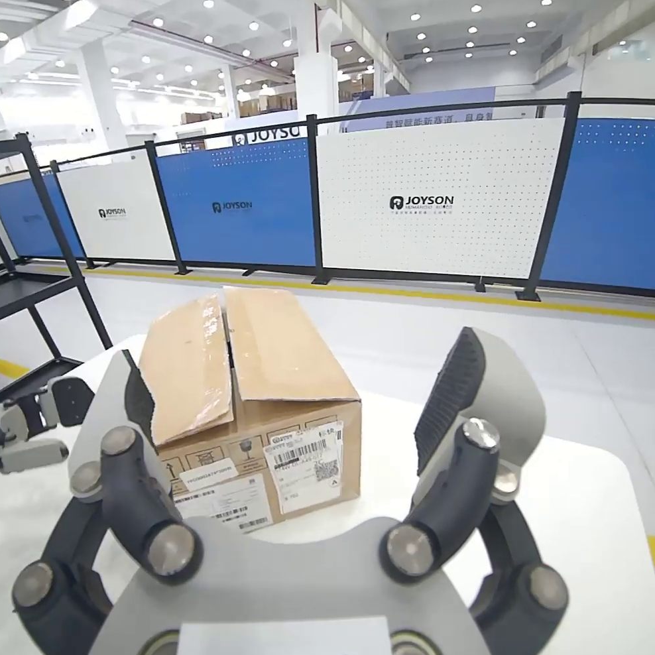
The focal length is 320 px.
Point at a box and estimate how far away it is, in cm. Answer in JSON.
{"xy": [254, 427], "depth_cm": 29.9}
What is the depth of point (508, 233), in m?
2.03
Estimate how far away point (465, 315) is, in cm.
196.1
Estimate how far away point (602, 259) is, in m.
1.86
